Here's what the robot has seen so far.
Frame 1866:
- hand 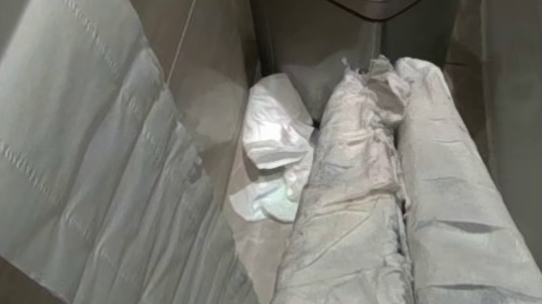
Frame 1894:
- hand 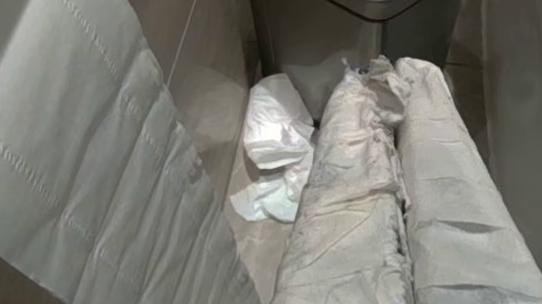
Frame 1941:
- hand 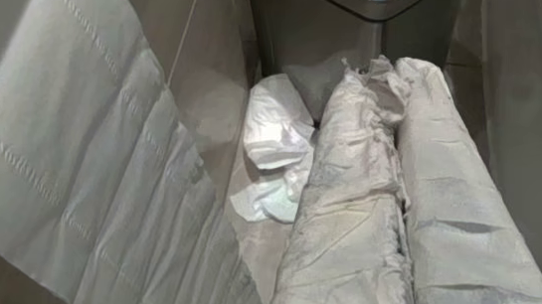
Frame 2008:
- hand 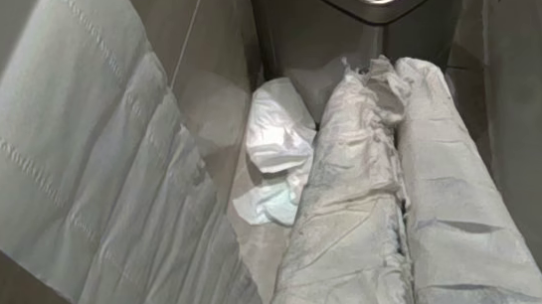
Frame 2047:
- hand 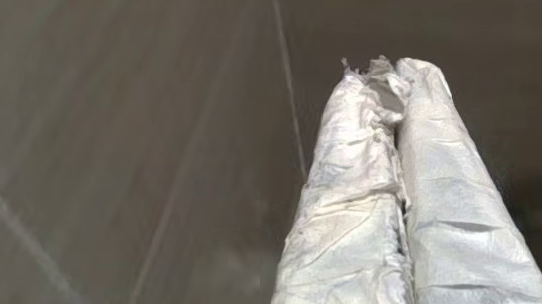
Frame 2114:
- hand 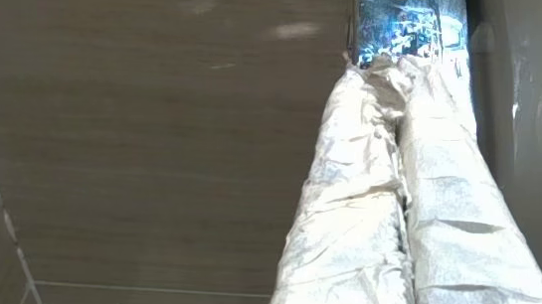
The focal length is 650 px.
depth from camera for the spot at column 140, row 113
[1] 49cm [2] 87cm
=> 1
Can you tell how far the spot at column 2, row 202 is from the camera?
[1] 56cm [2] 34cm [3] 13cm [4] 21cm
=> 1
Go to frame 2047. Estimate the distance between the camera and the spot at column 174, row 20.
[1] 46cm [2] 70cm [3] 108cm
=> 1
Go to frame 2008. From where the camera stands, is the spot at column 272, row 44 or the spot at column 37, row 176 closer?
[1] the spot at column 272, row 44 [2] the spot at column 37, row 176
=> 2
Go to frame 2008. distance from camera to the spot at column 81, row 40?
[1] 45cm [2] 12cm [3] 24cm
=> 3
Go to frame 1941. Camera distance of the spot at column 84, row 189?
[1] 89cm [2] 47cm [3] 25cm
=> 3
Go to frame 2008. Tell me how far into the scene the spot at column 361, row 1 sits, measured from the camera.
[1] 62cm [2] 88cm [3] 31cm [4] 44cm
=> 1
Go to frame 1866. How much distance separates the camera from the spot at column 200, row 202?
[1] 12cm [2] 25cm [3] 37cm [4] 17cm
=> 3
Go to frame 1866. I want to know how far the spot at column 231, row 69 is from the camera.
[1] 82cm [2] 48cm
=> 1
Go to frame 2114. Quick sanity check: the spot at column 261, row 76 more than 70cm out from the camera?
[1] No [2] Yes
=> 1
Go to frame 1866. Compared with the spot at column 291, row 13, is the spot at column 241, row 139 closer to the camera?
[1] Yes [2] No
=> 2
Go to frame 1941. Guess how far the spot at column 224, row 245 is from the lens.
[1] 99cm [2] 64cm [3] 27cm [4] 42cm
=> 4
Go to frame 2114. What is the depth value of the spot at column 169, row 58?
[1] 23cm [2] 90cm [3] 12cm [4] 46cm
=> 4
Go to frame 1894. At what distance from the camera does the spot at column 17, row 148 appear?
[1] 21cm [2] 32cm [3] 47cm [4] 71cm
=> 1
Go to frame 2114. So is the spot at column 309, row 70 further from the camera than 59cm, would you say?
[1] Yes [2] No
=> 2
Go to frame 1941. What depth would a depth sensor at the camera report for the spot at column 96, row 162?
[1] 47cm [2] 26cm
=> 2
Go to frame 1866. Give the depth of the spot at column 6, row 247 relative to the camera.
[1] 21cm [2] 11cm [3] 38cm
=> 1
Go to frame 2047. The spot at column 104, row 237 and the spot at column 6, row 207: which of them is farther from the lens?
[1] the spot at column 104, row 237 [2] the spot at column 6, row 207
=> 1
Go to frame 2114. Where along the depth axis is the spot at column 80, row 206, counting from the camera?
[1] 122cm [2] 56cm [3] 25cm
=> 2
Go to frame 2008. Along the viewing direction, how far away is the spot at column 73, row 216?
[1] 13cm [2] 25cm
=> 2
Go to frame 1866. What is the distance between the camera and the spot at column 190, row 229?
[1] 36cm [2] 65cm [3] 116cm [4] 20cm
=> 1
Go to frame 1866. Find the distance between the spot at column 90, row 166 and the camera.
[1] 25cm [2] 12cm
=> 1
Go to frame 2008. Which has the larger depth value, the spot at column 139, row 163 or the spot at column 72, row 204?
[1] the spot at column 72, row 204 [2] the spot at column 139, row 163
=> 2
